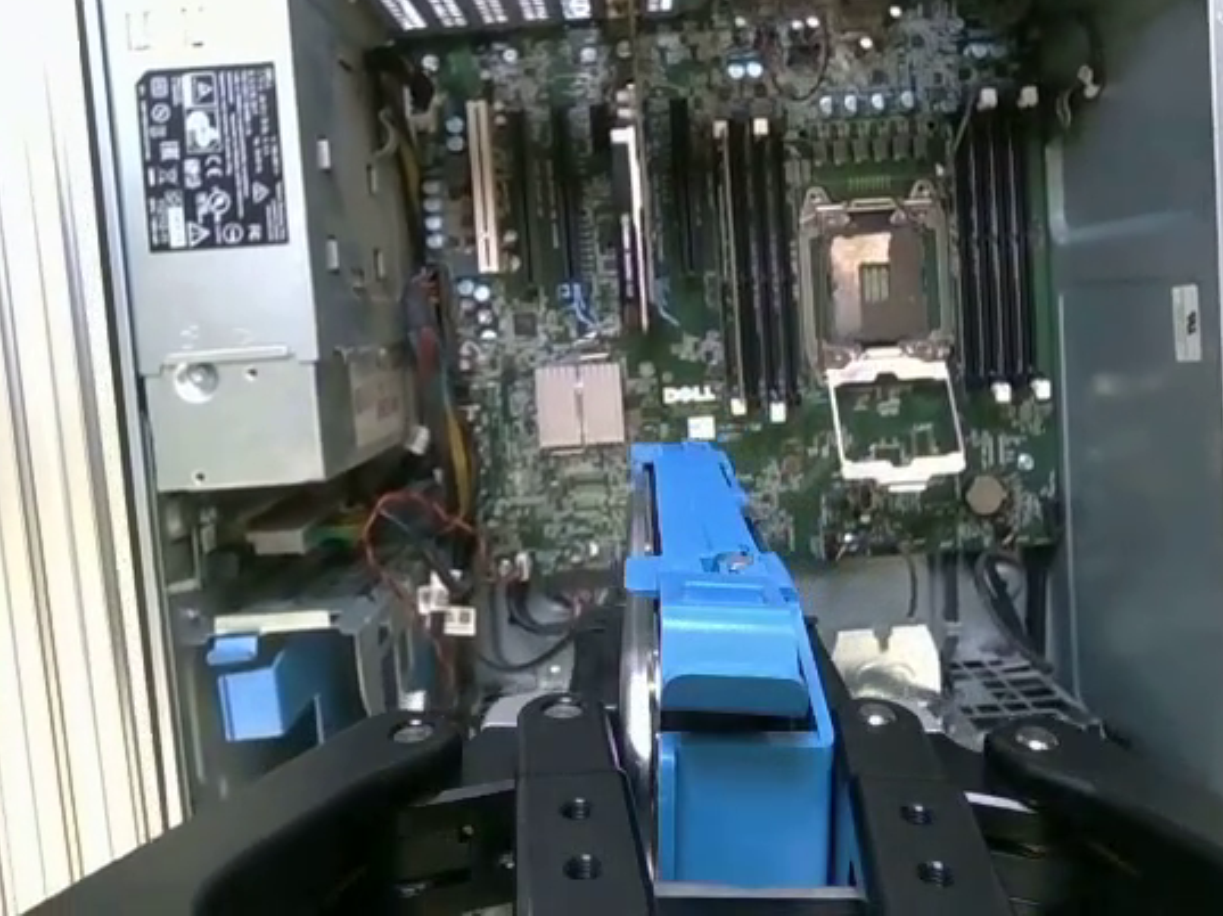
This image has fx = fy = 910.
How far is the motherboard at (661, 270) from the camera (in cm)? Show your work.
Physical span ≈ 31.1 cm
Edges: (448, 286), (1043, 242)
Span in pixels = √((1043 − 448)² + (286 − 242)²) = 597 px
Distance from the camera = focal length × physical span ÷ span in pixels = 910 × 31.1 ÷ 597 = 47.4 cm
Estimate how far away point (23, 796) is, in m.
0.52
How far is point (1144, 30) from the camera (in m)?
0.37
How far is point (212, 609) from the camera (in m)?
0.35
